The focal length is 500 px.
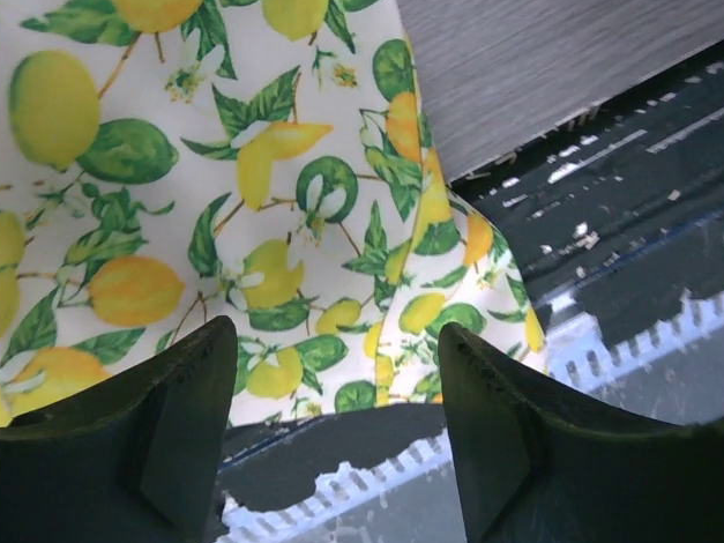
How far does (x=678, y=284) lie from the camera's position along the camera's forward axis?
234mm

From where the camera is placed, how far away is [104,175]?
11.8 cm

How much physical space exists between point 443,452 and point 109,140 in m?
0.21

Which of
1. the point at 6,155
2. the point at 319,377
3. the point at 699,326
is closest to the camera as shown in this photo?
the point at 6,155

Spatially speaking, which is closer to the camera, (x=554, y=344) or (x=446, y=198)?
(x=446, y=198)

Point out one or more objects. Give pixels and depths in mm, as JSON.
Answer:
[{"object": "black base rail", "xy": [661, 203], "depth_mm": 214}]

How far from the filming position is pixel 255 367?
0.575 ft

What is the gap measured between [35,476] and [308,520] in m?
0.24

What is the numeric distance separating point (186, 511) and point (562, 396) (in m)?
0.08

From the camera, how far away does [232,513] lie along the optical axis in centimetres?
25.0

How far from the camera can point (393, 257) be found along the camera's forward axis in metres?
0.16

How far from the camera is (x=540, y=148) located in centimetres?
19.5

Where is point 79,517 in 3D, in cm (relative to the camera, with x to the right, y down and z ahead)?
(-3.6, 3.1, 6.1)

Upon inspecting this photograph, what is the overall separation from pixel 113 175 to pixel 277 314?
64 millimetres

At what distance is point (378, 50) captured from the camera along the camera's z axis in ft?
0.46

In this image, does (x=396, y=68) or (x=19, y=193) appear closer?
(x=19, y=193)

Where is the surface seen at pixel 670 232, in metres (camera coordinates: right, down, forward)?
(0.134, -0.017, 0.221)

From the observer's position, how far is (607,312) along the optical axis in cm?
23.4
